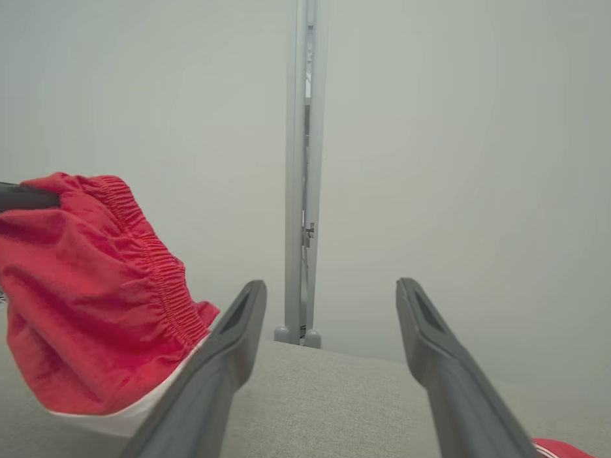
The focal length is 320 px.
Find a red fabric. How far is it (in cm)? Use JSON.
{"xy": [108, 321], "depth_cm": 17.7}
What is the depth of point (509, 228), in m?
0.595
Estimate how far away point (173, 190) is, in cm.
76.4
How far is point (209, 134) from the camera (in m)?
0.714
